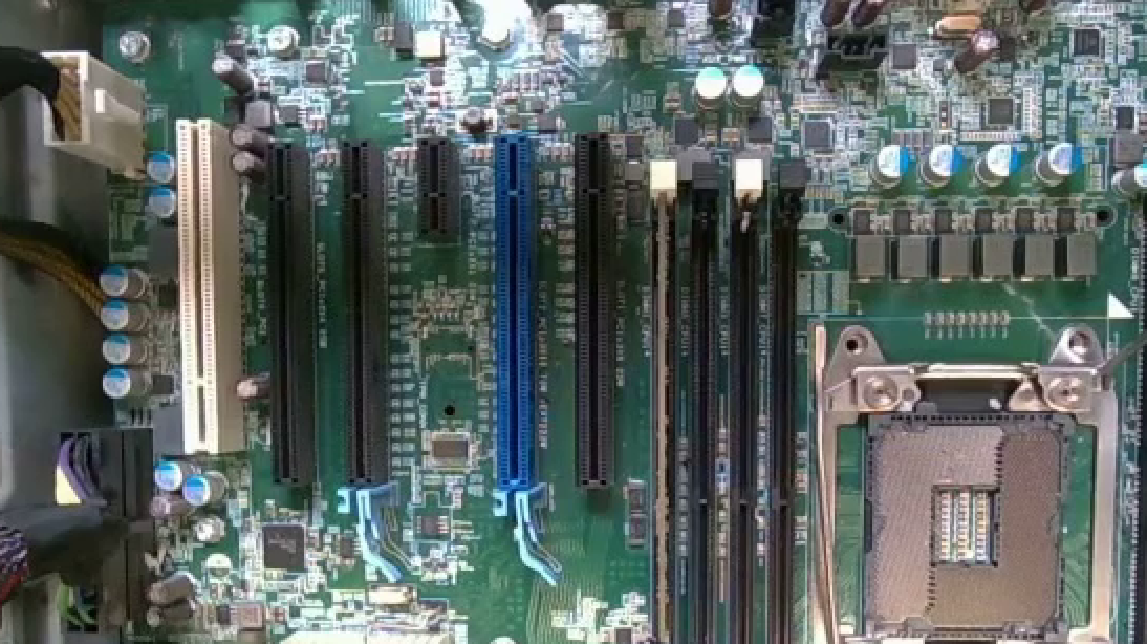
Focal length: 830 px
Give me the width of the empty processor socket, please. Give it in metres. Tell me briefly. Probably around 0.048m.
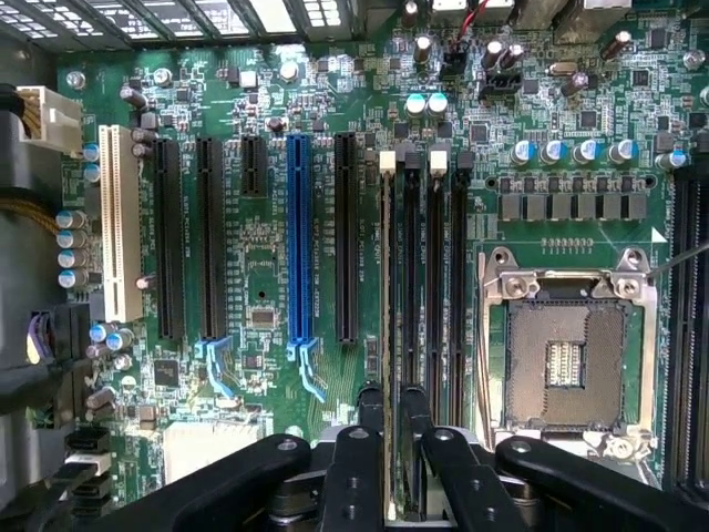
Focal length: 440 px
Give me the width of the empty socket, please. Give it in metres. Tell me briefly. Probably around 0.048m.
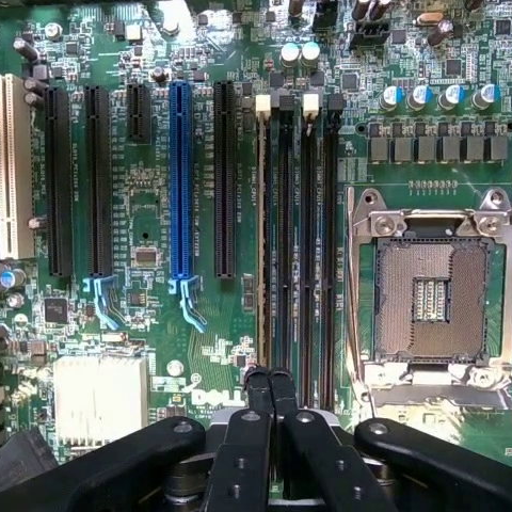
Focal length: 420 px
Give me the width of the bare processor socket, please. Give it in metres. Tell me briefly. Probably around 0.047m.
